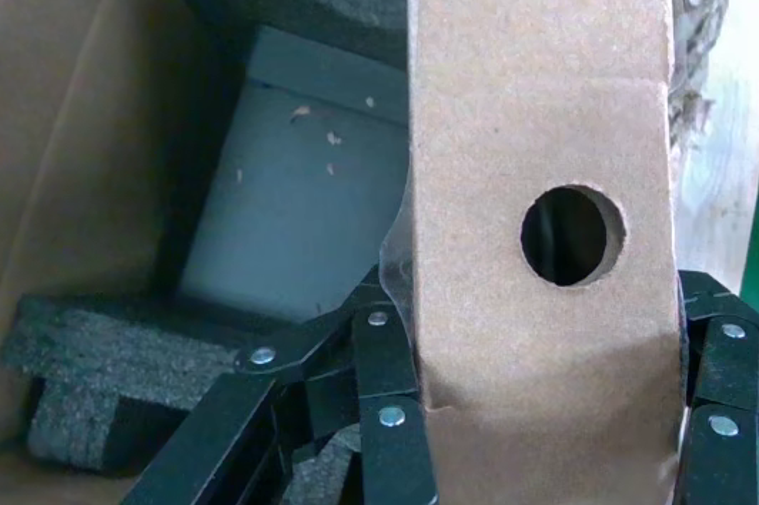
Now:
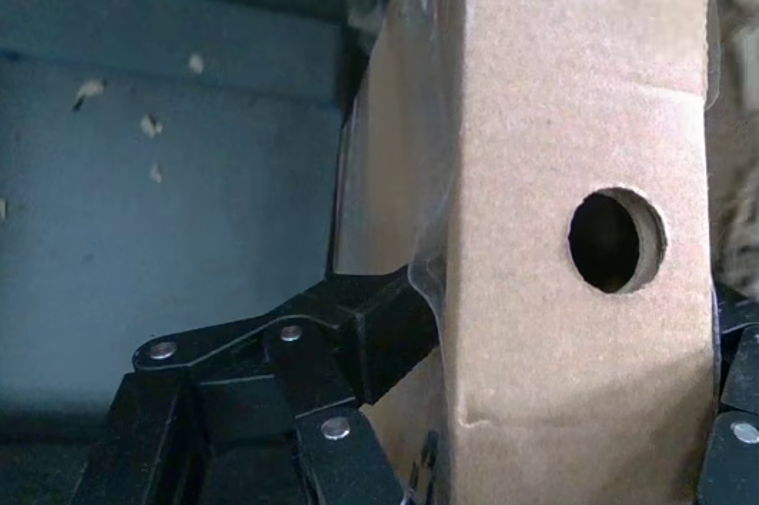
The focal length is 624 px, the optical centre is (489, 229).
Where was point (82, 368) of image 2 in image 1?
[263, 287]
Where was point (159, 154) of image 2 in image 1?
[335, 157]
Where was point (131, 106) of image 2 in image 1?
[326, 124]
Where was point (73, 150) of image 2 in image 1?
[287, 147]
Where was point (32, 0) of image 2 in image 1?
[284, 55]
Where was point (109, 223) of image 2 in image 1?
[298, 196]
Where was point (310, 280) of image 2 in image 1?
hidden
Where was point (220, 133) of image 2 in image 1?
[376, 149]
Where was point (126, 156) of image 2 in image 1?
[316, 155]
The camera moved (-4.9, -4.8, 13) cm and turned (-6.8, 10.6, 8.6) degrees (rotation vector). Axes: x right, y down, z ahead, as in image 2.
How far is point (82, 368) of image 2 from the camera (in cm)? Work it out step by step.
Same point in image 1: (263, 287)
Lens distortion: small
With the camera's turn undone = (263, 287) rotated by (6.8, -10.6, -8.6) degrees = (131, 260)
Disparity in y = 260 − 368 = -108 px
Pixels from centre = 260 − 229 = 31 px
Depth = (focal length × move down − pixels from centre × move ahead) / disparity = (624 × (-4.8) − 31 × 13) / (-108) = (-2995.2 − 403) / (-108) = -3398.2 / (-108) = 31.5 cm
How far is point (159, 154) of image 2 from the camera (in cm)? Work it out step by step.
Same point in image 1: (335, 157)
Lens distortion: small
With the camera's turn undone = (335, 157) rotated by (6.8, -10.6, -8.6) degrees = (185, 108)
Disparity in y = 108 − 154 = -46 px
Pixels from centre = 108 − 229 = -121 px
Depth = (focal length × move down − pixels from centre × move ahead) / disparity = (624 × (-4.8) − (-121) × 13) / (-46) = (-2995.2 − (-1573)) / (-46) = -1422.2 / (-46) = 30.9 cm
